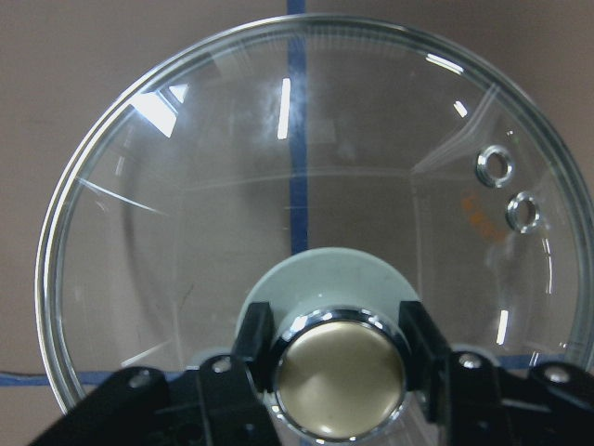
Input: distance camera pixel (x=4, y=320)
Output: 25.9 cm.
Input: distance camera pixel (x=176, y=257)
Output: 25.7 cm.
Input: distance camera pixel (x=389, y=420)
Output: 12.7 cm.
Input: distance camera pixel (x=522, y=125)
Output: 18.9 cm.
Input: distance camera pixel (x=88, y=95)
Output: 24.0 cm.
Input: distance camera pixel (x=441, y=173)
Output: 22.4 cm.
